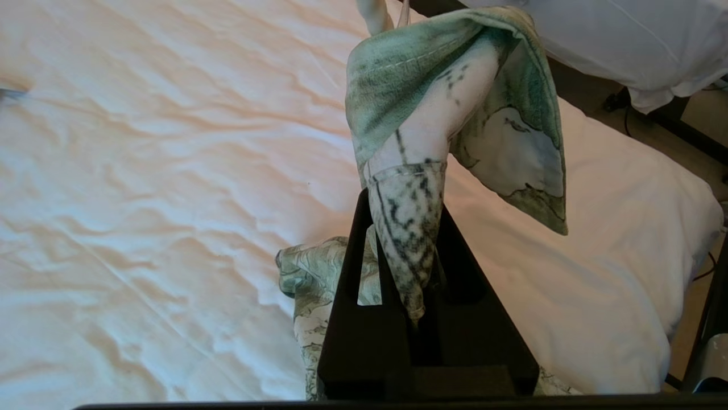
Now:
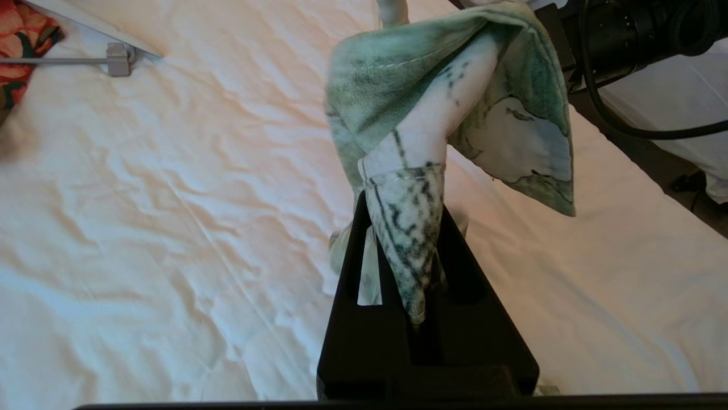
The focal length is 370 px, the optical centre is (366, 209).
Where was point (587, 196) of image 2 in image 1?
hidden
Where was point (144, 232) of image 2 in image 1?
[44, 291]
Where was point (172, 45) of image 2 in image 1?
[35, 77]
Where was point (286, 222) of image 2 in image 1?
[205, 240]
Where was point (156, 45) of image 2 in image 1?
[16, 80]
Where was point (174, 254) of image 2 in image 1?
[86, 307]
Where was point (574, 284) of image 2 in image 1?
[517, 229]
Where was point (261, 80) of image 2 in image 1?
[147, 94]
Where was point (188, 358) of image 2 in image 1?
out of view
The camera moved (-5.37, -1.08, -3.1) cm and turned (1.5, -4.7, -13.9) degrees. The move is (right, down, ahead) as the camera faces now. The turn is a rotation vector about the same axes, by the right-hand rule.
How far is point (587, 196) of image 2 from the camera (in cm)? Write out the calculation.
In image 1: hidden, so can't triangulate
Depth by eye: about 48.5 cm
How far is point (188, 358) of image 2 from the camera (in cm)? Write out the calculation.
In image 1: out of view, so can't triangulate
Depth by eye: about 40.2 cm
